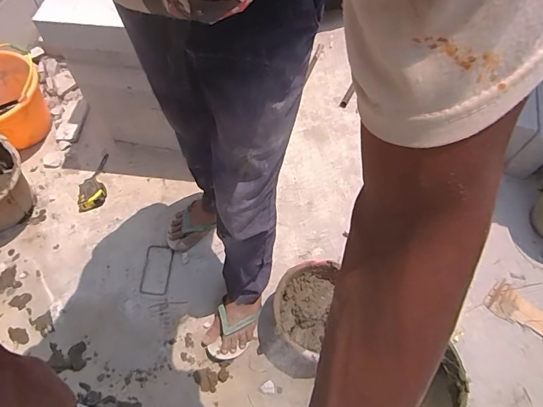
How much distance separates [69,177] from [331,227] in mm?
850

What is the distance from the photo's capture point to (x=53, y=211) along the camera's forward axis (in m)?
1.186

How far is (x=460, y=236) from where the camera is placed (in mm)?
200

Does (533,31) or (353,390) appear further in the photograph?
(353,390)

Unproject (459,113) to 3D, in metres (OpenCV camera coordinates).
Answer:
(0.077, -0.037, 0.158)

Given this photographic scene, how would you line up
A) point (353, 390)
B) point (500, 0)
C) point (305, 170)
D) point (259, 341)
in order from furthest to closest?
point (305, 170) > point (259, 341) > point (353, 390) > point (500, 0)

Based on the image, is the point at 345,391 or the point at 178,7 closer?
the point at 345,391

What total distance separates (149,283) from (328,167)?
2.239 feet

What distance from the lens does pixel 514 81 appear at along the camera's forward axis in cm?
15.5

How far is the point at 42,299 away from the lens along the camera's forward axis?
1.065 meters

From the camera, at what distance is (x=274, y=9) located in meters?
0.434

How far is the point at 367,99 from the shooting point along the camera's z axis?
0.574 feet

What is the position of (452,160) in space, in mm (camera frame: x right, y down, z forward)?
(80, -19, 172)

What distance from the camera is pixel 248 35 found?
17.95 inches

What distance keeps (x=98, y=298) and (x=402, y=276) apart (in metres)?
1.049

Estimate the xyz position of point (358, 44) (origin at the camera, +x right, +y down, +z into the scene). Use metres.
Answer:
(0.038, -0.070, 0.169)

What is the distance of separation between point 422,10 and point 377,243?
131 millimetres

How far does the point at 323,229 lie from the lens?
3.968ft

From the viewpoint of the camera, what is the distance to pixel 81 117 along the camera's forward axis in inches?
52.64

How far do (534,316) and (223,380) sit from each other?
0.870 metres

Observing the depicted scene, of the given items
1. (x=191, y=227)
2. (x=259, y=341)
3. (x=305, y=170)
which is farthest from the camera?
(x=305, y=170)

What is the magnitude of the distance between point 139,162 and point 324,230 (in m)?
0.658

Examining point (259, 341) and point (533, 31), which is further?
point (259, 341)
